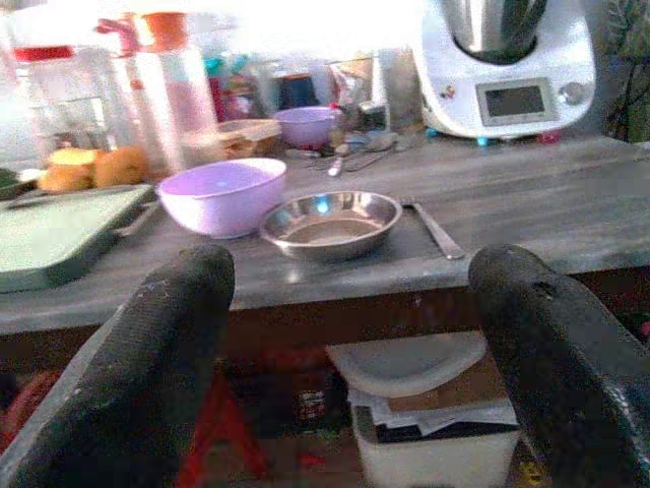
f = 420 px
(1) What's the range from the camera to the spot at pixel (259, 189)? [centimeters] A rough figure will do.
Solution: 41 centimeters
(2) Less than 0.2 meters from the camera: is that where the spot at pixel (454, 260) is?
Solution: no
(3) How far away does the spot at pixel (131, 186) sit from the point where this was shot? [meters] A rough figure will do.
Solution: 0.62 meters
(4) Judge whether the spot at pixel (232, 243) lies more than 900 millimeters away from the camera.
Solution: no
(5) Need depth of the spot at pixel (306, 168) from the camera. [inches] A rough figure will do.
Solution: 27 inches
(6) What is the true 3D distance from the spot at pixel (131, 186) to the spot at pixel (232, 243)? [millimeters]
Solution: 288 millimeters
